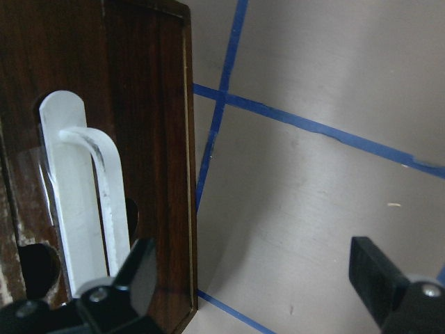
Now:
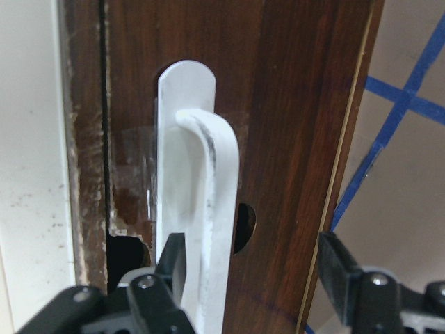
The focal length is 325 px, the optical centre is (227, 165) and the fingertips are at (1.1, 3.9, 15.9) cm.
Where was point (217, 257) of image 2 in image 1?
[119, 234]
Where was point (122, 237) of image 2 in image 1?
[31, 245]
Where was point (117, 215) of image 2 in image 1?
[24, 226]
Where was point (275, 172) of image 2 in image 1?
[144, 168]
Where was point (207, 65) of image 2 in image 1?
[74, 92]
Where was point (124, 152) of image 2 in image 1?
[20, 172]
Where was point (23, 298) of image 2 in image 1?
out of view
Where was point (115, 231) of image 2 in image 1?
[25, 241]
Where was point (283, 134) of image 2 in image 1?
[143, 137]
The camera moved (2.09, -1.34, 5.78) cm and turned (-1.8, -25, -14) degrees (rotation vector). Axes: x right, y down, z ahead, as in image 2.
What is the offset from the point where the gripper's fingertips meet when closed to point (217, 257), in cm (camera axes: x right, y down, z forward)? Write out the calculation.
Match in image 1: (119, 234)
Lens distortion: small
With the camera's turn undone = (119, 234) rotated by (1.8, 25, 14) degrees = (252, 210)
Parallax in y = 210 - 257 = -47 px
Pixels from centre = 210 - 165 = 45 px
Depth = (focal length × move down - pixels from centre × move ahead) / parallax = (325 × (-1.34) - 45 × 5.78) / (-47) = (-435.5 - 260.1) / (-47) = -695.6 / (-47) = 14.8 cm
Right of the camera = (x - centre x) × depth / focal length = (217 - 227) × 14.8 / 325 = -0.5 cm
Down from the camera = (y - centre y) × depth / focal length = (257 - 165) × 14.8 / 325 = 4.2 cm
Offset = (right, down, depth) - fingertips = (-0.5, 4.2, 14.8) - (1.1, 3.9, 15.9) = (-1.6, 0.3, -1.1) cm
Between the fingers? yes
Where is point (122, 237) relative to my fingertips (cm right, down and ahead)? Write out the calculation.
Match in image 1: (31, 245)
Lens distortion: small
With the camera's turn undone = (31, 245) rotated by (1.8, 25, 14) degrees = (182, 197)
Parallax in x = 182 - 122 = 60 px
Pixels from centre = 182 - 227 = -45 px
Depth = (focal length × move right - pixels from centre × move ahead) / parallax = (325 × 2.09 - (-45) × 5.78) / 60 = (679.25 - (-260.1)) / 60 = 939.35 / 60 = 15.7 cm
Right of the camera = (x - centre x) × depth / focal length = (122 - 227) × 15.7 / 325 = -5.1 cm
Down from the camera = (y - centre y) × depth / focal length = (237 - 165) × 15.7 / 325 = 3.5 cm
Offset = (right, down, depth) - fingertips = (-5.1, 3.5, 15.7) - (1.1, 3.9, 15.9) = (-6.2, -0.4, -0.2) cm
Between the fingers? no
